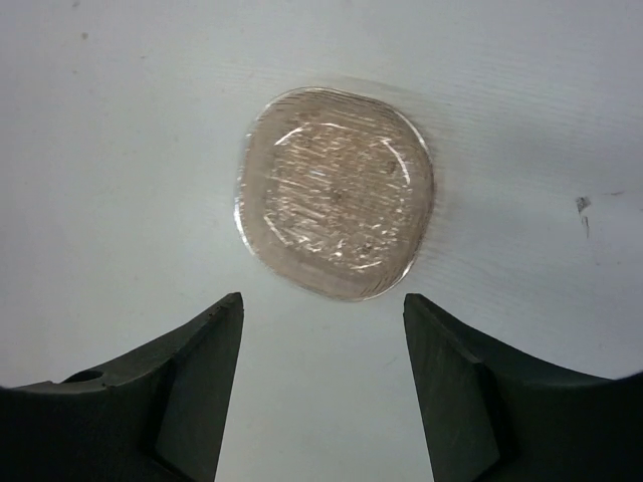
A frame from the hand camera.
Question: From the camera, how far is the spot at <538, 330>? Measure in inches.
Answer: 10.2 in.

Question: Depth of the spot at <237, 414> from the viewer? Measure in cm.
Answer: Approximately 38.9 cm.

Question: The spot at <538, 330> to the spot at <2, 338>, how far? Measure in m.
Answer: Around 0.651 m, point to point.

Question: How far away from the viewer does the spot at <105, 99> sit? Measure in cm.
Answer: Around 35.5 cm.

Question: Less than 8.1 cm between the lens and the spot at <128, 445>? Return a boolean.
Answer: True

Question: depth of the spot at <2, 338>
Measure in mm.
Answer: Somewhere near 536 mm.

